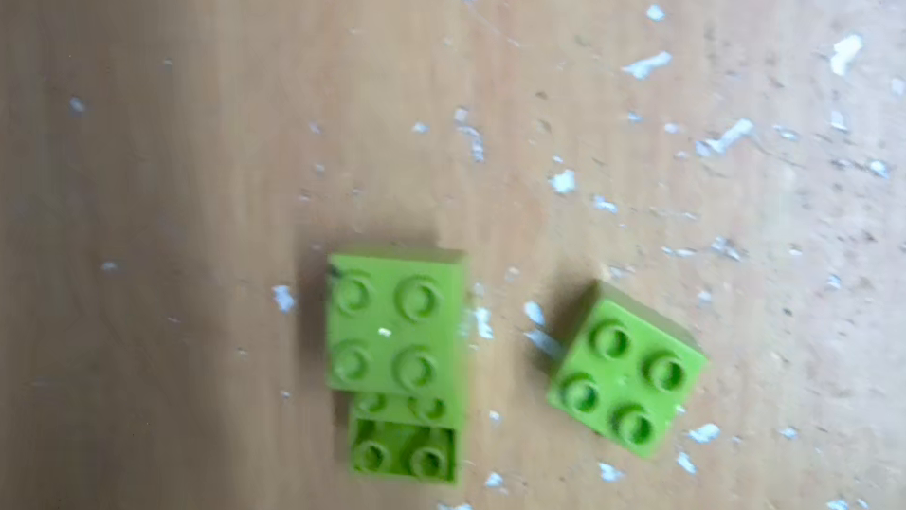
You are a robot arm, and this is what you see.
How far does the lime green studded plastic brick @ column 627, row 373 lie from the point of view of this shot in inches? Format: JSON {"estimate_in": 6.6}
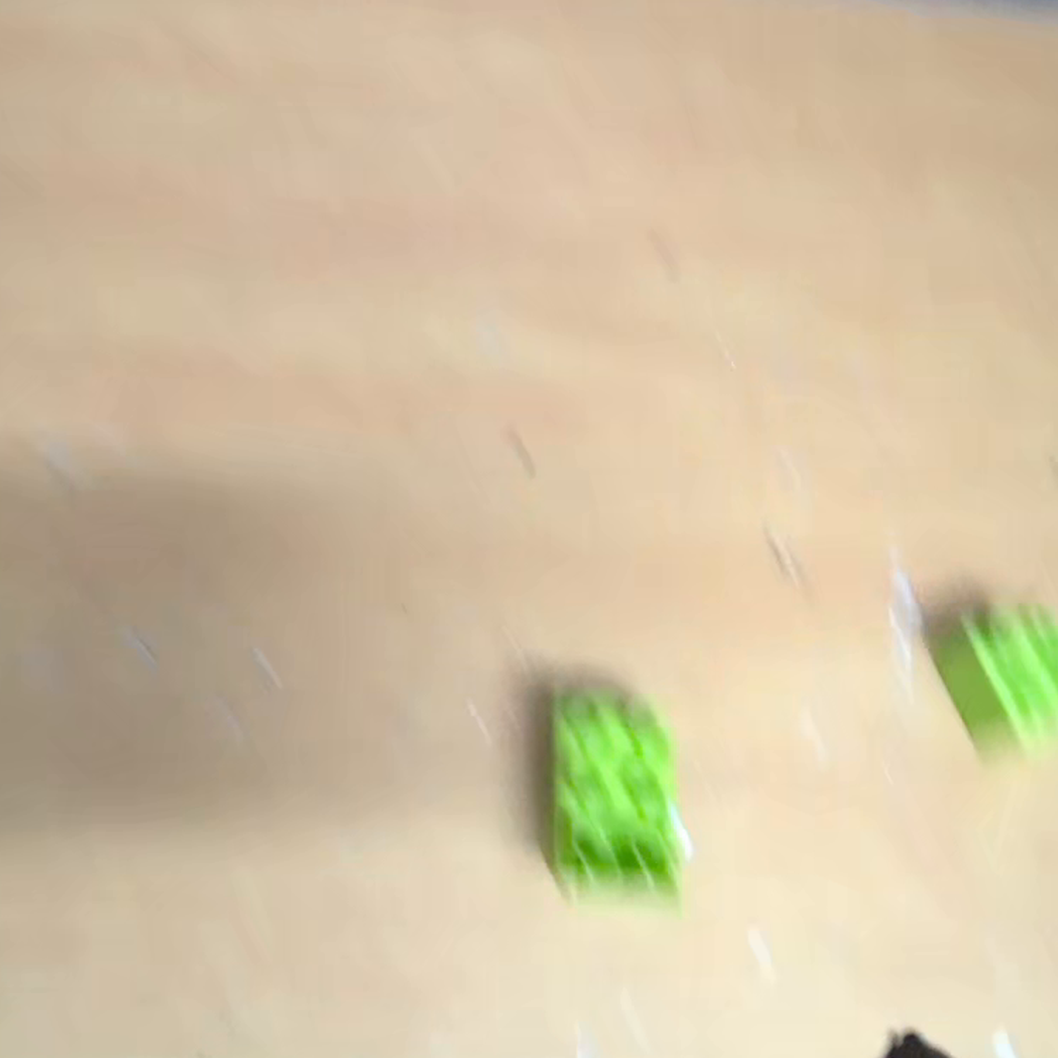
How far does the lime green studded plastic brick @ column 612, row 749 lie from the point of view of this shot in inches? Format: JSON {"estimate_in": 10.7}
